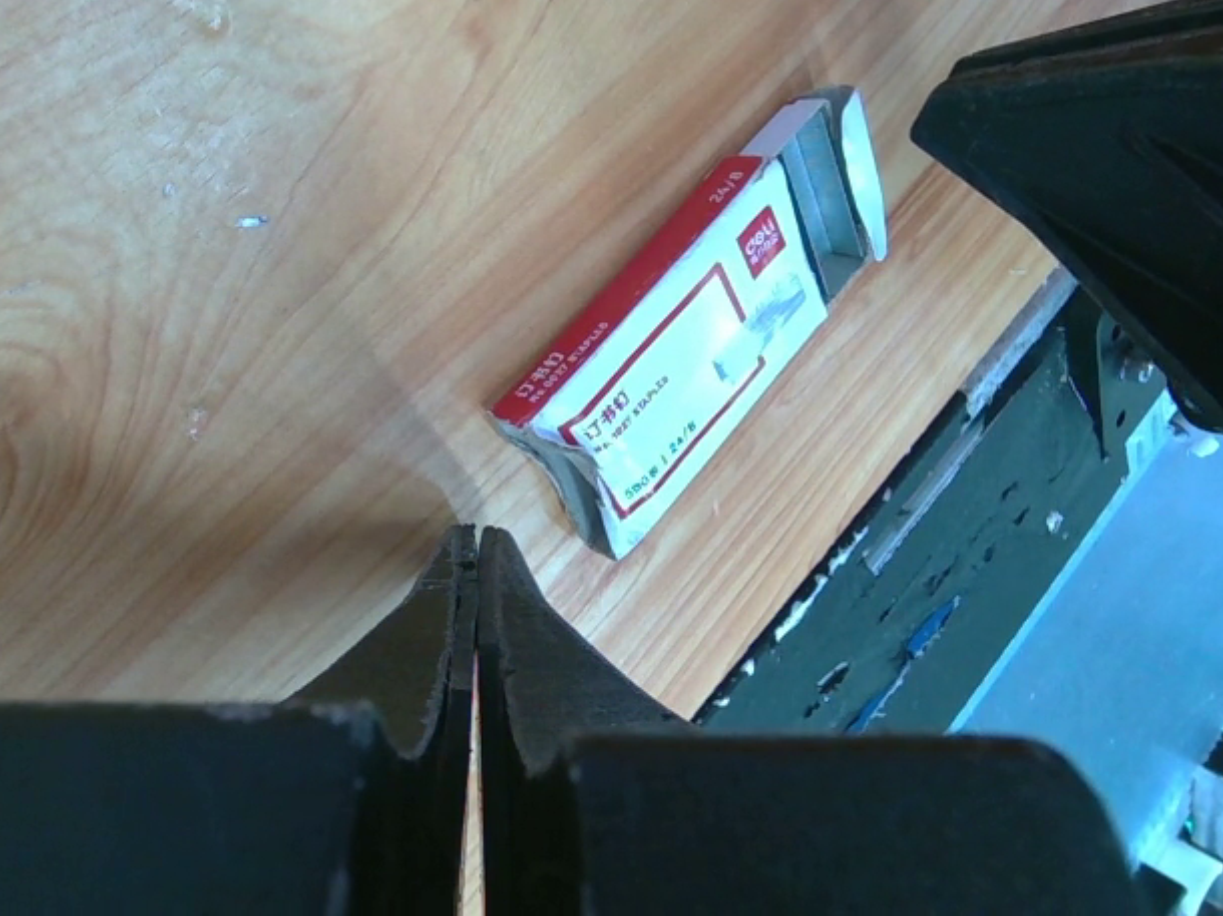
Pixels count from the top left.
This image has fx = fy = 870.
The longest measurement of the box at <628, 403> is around 8.9 centimetres.
